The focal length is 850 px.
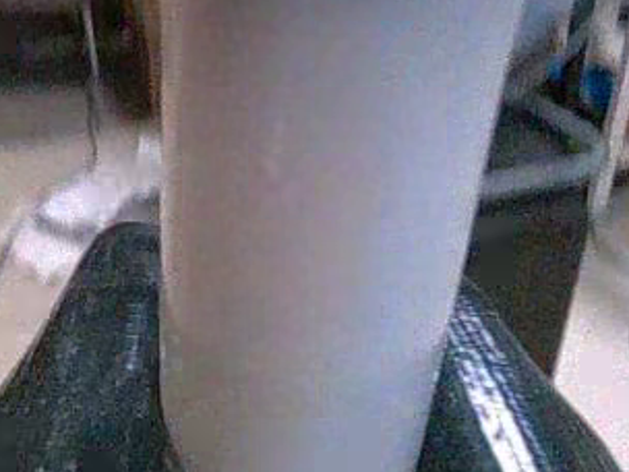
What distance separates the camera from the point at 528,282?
2.923ft

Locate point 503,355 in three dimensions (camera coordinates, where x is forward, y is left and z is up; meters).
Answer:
(0.074, -0.015, -0.010)

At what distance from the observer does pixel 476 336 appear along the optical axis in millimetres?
72

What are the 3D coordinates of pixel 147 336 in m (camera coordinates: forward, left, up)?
(0.067, 0.013, -0.008)

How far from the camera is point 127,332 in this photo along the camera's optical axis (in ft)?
0.219

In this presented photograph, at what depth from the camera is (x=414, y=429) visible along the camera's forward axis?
0.063 m

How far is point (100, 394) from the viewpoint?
0.062 metres

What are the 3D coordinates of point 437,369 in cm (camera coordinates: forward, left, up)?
(6.3, -0.9, -1.0)

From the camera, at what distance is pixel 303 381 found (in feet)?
0.184

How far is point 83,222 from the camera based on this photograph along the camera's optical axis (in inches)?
46.35

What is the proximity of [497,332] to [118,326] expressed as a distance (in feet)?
0.129

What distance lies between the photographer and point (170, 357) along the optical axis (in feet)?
0.204

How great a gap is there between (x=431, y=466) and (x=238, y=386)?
0.015 metres

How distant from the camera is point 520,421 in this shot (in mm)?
63
